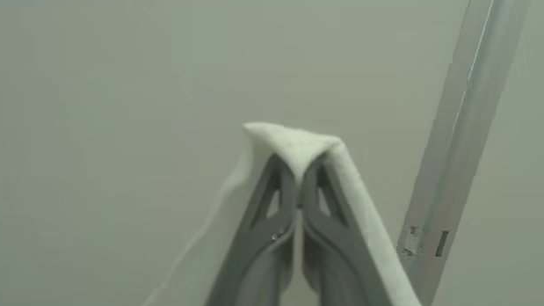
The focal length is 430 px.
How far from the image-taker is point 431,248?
1.698ft

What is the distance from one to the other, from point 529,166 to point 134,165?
46.7 cm

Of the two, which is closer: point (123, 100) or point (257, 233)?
point (257, 233)

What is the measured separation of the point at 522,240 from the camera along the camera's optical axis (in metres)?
0.540

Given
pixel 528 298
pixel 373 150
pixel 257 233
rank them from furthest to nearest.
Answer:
pixel 528 298
pixel 373 150
pixel 257 233

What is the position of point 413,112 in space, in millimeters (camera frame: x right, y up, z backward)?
(160, 45, -480)

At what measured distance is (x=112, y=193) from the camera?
431 mm

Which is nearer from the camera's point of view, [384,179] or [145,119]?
[145,119]

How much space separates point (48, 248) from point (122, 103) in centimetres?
16.3

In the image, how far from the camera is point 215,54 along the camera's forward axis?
1.391 ft

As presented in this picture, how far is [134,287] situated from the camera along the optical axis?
0.454 meters

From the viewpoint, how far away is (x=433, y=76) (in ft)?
1.563

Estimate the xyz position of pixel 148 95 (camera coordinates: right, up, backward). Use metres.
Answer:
(-0.120, 0.056, -0.419)

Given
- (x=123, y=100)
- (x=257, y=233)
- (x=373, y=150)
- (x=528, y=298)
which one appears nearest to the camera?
(x=257, y=233)

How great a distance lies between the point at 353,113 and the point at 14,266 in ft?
1.245

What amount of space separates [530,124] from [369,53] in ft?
0.758

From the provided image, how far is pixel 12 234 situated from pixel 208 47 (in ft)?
0.869

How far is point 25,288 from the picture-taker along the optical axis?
433 mm

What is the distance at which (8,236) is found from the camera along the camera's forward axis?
42.0 centimetres

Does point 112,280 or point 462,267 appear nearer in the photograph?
point 112,280

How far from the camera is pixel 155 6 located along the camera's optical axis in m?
0.405

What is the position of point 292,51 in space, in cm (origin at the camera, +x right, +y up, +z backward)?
(2.1, 10.5, -43.9)

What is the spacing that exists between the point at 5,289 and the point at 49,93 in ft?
0.666
